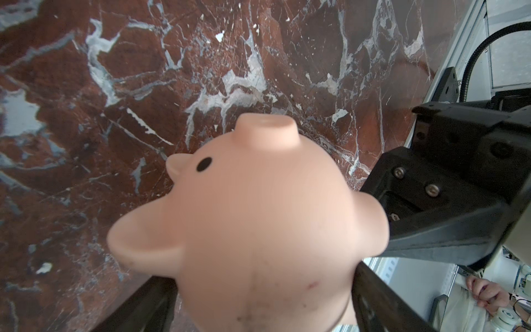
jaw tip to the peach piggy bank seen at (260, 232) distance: 4.4 centimetres
